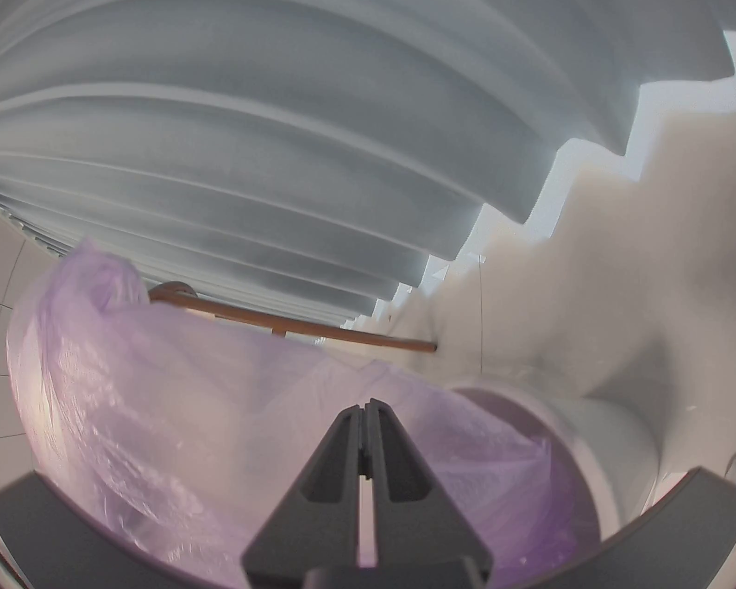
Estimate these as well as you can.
The distance between the lens and pixel (x=443, y=348) is 56.8 cm.
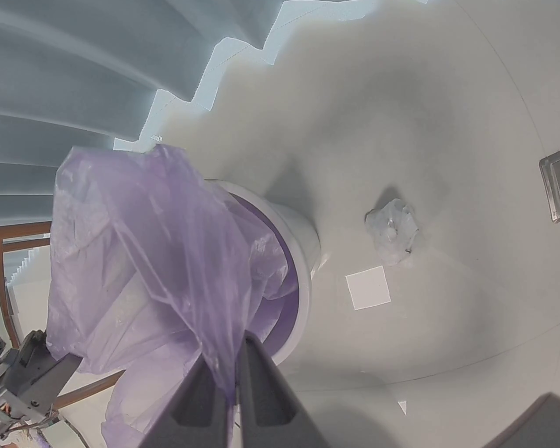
The distance between the lens and pixel (x=332, y=173) is 41.8 cm.
